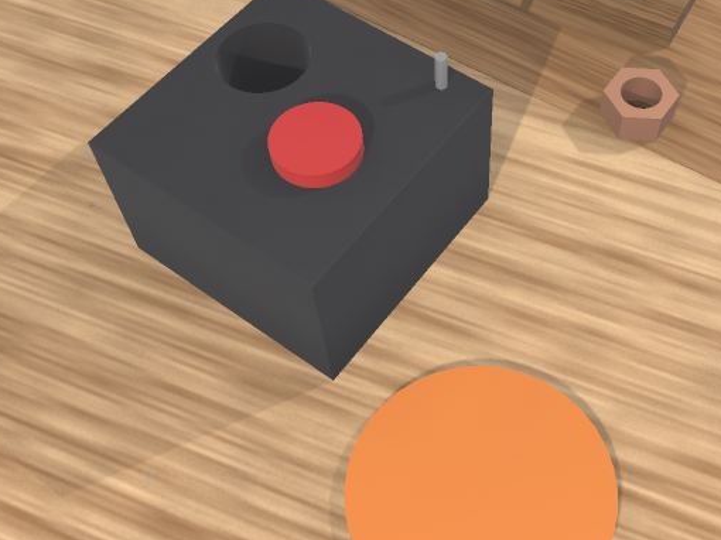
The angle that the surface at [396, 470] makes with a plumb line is 90 deg.
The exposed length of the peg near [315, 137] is 0.6 cm.
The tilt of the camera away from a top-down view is 32 deg.
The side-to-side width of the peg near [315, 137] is 2.9 cm.
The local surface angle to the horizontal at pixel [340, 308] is 90 deg.
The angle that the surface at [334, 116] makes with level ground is 0 deg.
